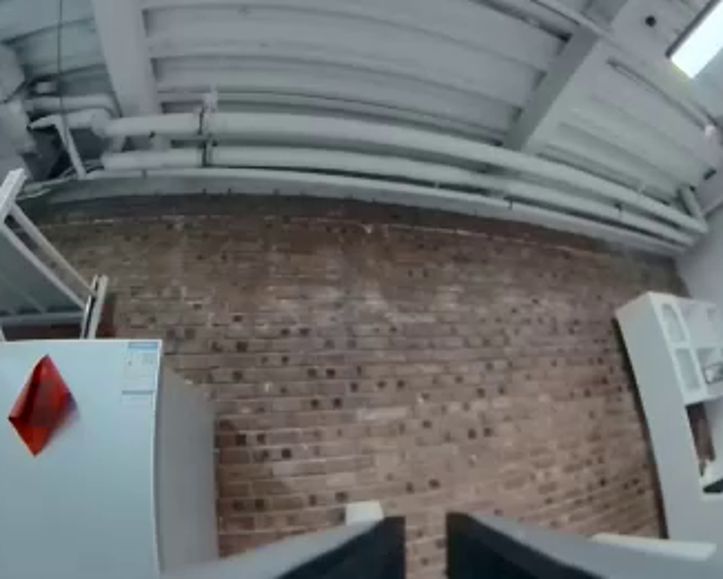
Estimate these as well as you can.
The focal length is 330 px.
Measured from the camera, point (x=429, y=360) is 1.35 m away.
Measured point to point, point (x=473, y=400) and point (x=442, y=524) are 0.52 m apart.
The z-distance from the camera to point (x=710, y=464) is 1.11 m.
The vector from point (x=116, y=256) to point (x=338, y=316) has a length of 1.02 m.
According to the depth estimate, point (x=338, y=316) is 1.38 m from the camera.
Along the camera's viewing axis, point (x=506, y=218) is 1.88 m out.
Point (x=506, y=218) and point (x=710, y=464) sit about 1.94 m from each other.
